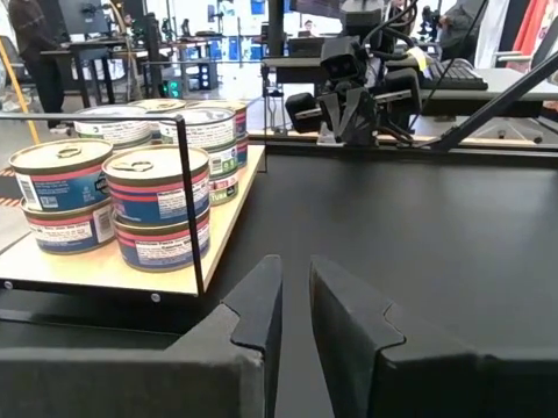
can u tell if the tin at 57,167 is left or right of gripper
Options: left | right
left
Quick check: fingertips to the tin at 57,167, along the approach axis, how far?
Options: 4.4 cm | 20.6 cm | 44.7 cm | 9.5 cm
20.6 cm
